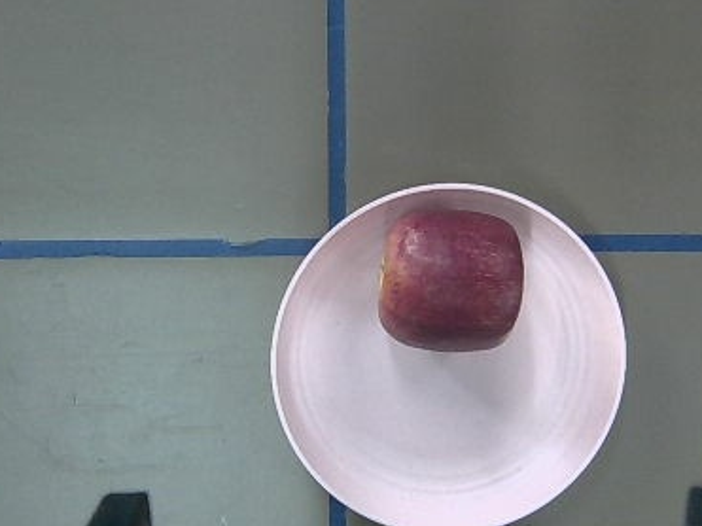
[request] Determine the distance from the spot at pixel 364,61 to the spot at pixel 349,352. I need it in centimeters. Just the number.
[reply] 16
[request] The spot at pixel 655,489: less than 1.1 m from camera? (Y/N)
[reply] Y
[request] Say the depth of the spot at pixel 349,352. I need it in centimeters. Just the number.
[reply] 51
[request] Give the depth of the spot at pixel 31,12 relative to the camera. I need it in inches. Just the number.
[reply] 19
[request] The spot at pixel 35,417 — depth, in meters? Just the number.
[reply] 0.51
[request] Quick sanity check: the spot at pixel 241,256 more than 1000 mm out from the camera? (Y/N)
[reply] N
